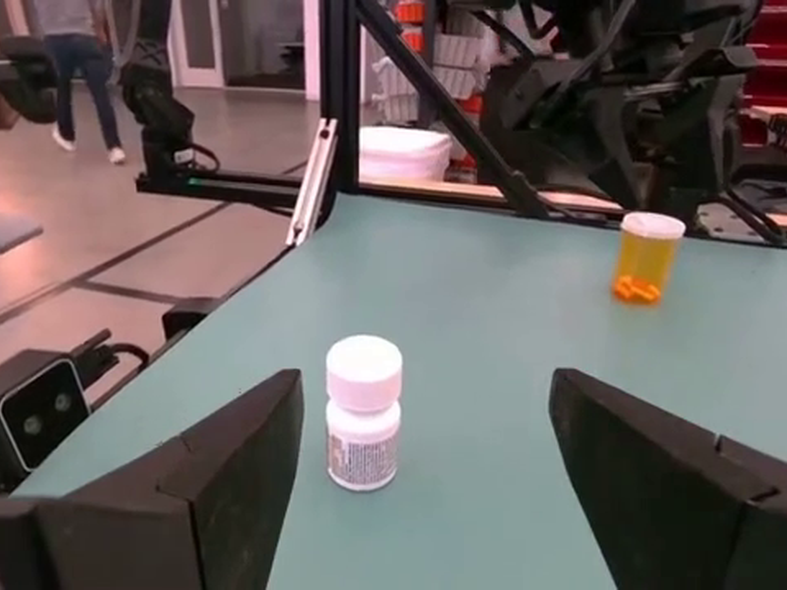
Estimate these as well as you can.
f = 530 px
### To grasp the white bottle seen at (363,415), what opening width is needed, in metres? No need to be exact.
0.03 m

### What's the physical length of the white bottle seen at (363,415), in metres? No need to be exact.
0.07 m

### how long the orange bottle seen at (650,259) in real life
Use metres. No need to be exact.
0.07 m

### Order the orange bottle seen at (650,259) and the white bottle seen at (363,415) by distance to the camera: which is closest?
the white bottle

